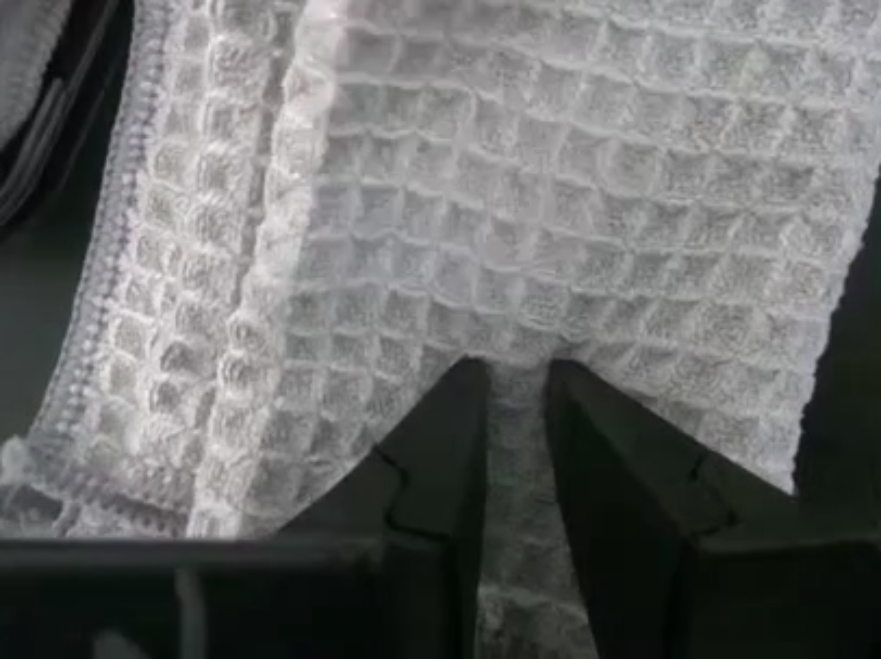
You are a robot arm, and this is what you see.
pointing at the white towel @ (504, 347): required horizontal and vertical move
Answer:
3mm to the left; 10mm up
